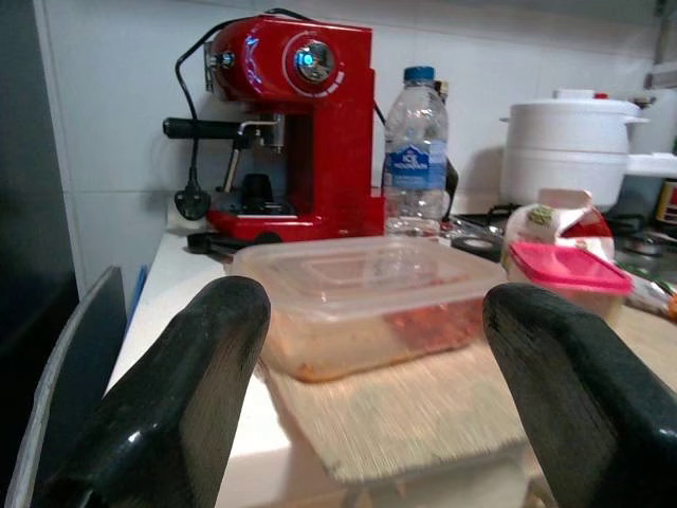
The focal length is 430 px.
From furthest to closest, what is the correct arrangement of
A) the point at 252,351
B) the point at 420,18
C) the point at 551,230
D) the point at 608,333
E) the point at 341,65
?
the point at 420,18 → the point at 341,65 → the point at 551,230 → the point at 252,351 → the point at 608,333

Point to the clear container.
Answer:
[370,302]

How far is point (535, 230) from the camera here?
409 mm

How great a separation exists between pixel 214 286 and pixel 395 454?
0.165 meters

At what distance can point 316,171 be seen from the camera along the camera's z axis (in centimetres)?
55.9

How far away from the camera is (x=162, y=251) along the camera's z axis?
550 millimetres

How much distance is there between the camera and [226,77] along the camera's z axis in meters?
0.524

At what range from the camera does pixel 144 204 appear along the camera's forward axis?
2.265 ft

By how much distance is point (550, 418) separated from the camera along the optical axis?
74 millimetres

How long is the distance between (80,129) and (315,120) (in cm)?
37.0

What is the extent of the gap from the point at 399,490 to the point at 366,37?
49.9cm

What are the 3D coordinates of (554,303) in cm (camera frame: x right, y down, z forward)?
(4.0, 0.9, 8.1)

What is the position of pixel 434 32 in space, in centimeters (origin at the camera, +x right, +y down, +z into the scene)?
(16.9, -40.8, 77.6)

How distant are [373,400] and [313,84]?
0.394 metres

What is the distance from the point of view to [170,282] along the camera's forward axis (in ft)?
1.465

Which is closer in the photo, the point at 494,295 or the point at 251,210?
the point at 494,295

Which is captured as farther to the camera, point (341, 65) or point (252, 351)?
point (341, 65)

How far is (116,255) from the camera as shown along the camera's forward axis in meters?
0.700
